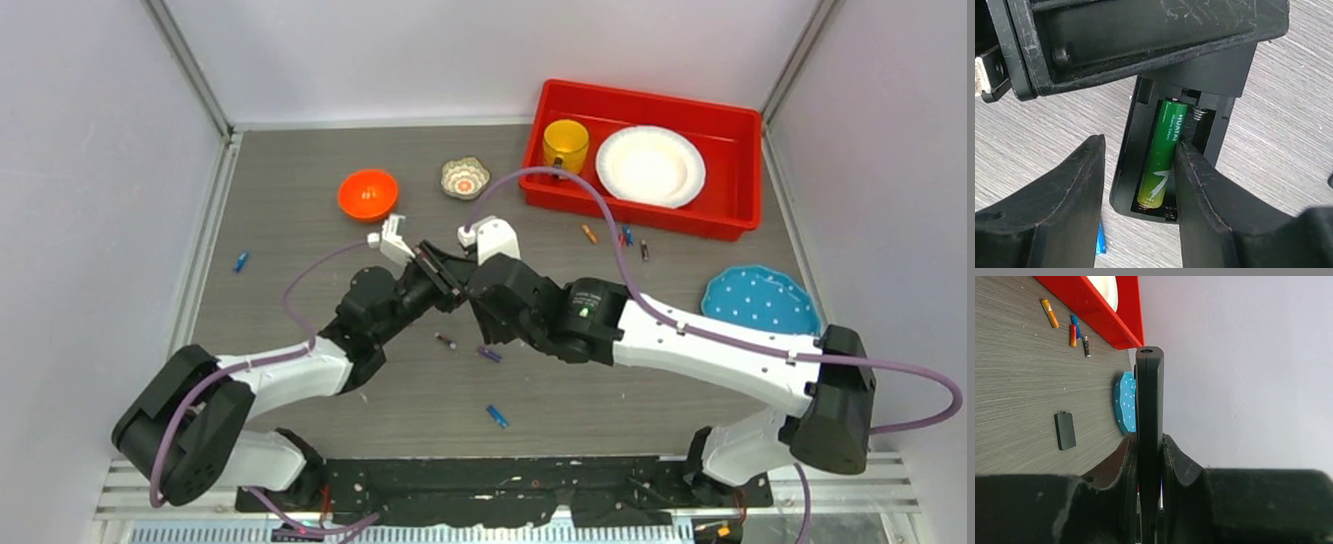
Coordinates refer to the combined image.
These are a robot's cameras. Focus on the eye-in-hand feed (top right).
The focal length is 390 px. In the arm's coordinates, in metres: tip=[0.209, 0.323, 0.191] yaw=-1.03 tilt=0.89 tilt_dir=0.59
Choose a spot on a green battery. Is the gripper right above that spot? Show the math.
Green battery: at (1163, 152)
Where the gripper would land: (1137, 148)
Error right in the image ≈ 0.010 m
Error up in the image ≈ 0.000 m
Image right, in the arm's axes = (cos(yaw), sin(yaw)) = (cos(-1.03), sin(-1.03)) = (0.515, -0.857)
Image up, in the arm's axes = (-sin(yaw), cos(yaw)) = (0.857, 0.515)
Move = error right × image right + error up × image up = 0.010 × (0.515, -0.857) + 0.000 × (0.857, 0.515) = (0.005, -0.009) m
Goal = tip + move = (0.209, 0.323) + (0.005, -0.009) = (0.214, 0.314) m
Distance to move = √(0.005² + (-0.009)²) = 0.010 m
Lined up (within 0.02 m)? 0.010 < 0.02, so yes
